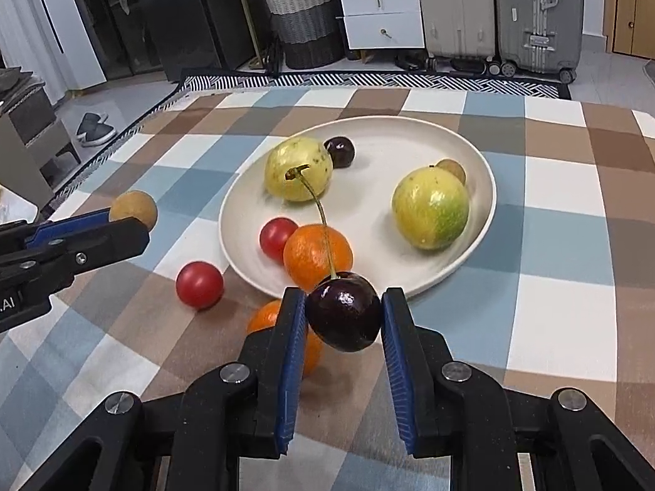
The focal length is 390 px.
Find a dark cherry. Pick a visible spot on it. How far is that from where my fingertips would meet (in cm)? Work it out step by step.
Where the fingertips would meet: pixel (345, 313), depth ≈ 12.9 cm
Dark cherry: pixel (343, 309), depth ≈ 10.9 cm
Forward = object depth − fingertip depth = 10.9 − 12.9 = -2.0 cm
Right of the fingertips ≈ -0.1 cm
Down from the fingertips ≈ -0.7 cm
Total distance = √(forward² + right² + down²) = √((-2.0)² + (-0.1)² + (-0.7)²) = 2.1 cm
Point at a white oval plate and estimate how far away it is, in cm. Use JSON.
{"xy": [392, 144], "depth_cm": 32.9}
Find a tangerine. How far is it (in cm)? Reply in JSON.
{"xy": [304, 255], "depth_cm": 21.4}
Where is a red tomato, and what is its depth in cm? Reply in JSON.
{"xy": [200, 280], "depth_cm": 23.0}
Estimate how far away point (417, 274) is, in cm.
22.9
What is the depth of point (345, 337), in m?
0.110
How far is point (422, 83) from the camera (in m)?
1.447
